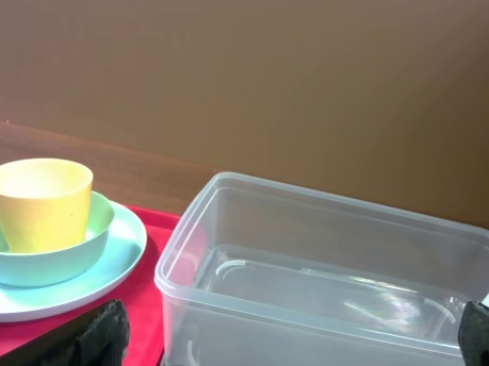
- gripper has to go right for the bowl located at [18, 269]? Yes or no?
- No
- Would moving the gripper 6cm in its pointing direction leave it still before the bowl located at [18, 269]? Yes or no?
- Yes
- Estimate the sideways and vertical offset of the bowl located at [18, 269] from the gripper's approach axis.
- 22.1cm left, 10.0cm down
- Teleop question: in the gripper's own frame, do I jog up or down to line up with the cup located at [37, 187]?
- Down
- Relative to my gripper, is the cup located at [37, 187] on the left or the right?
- Left
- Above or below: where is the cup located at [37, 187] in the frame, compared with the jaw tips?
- Above
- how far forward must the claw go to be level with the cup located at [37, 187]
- About 20.4cm
